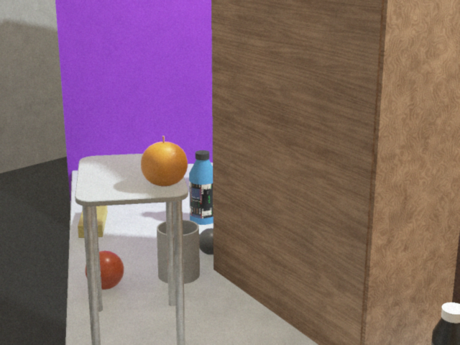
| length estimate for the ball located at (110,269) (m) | 0.06 |
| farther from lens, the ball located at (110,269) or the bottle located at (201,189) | bottle |
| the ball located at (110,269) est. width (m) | 0.04 |
